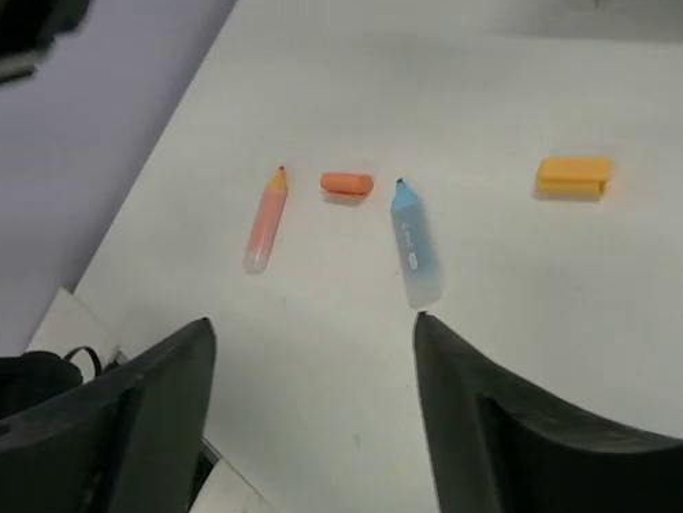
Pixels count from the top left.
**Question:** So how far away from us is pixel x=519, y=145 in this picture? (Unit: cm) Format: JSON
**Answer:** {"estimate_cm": 37.3}

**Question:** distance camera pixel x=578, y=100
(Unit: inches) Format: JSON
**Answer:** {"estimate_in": 14.2}

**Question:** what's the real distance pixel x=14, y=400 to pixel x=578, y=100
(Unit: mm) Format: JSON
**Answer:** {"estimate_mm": 437}

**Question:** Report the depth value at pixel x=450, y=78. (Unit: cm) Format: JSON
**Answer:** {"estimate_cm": 43.4}

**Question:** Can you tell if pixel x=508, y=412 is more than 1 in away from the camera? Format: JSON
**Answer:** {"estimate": true}

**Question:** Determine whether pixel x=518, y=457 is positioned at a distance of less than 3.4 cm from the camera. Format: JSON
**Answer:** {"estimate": false}

